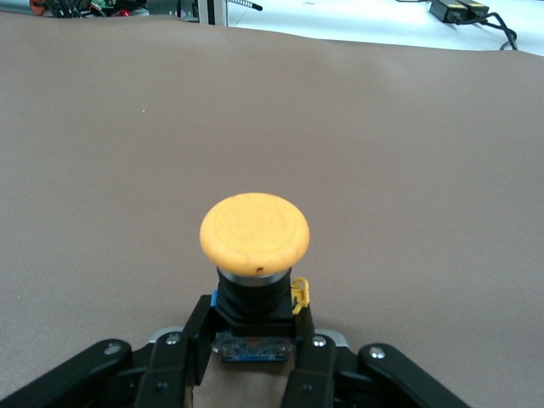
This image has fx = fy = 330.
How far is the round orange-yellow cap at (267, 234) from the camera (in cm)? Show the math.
Actual size ≈ 3.7 cm
Endpoints: (200, 234), (308, 234)
Size in pixels = 308 - 200 = 108 px
Depth = focal length * actual size / size in pixels = 330 * 3.7 / 108 = 11.3 cm
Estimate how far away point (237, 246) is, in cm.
10.4
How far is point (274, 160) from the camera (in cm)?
27.6
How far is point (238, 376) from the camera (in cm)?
15.0
